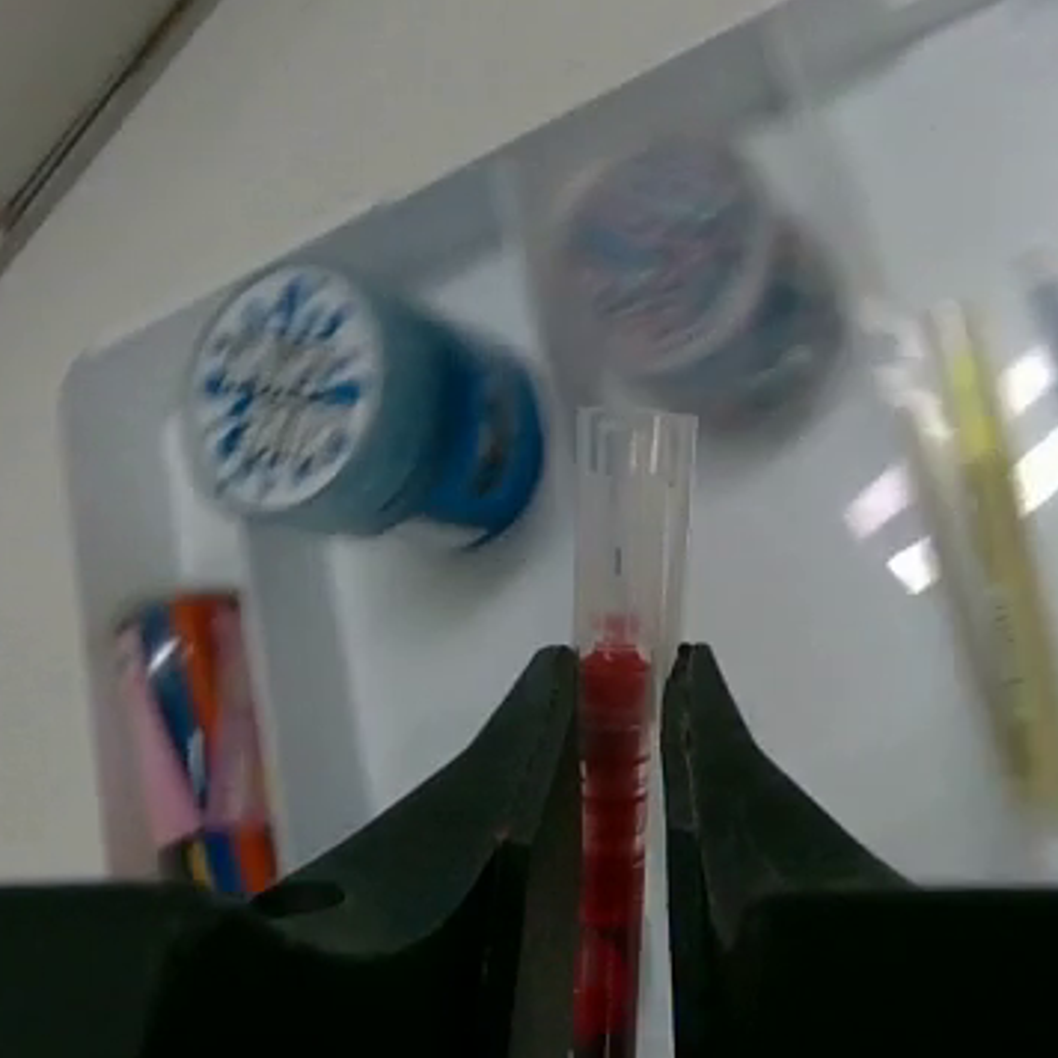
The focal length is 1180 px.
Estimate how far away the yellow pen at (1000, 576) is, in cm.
27.0
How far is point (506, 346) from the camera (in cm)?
33.5
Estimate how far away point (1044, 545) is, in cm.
26.2
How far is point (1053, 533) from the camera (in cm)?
26.2
